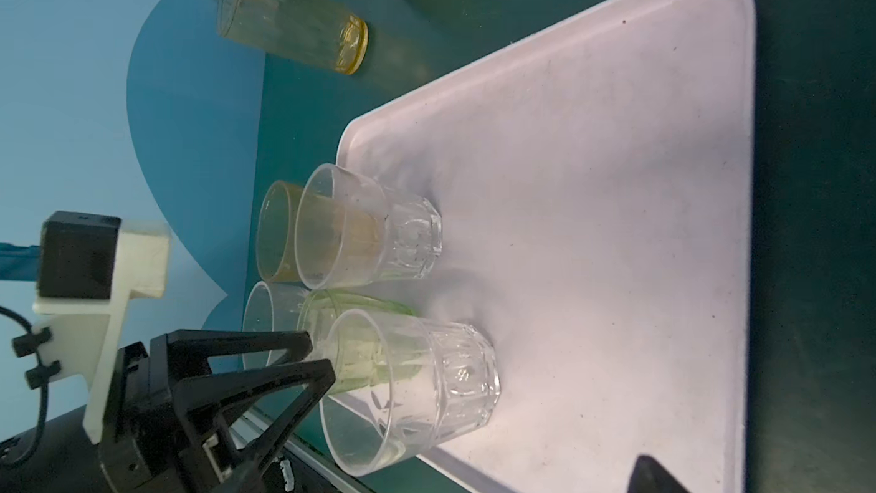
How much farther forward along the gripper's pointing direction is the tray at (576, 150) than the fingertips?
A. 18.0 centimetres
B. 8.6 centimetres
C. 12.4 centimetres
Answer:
A
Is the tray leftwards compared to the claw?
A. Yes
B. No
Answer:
B
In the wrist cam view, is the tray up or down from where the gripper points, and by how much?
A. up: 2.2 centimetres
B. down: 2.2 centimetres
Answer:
A
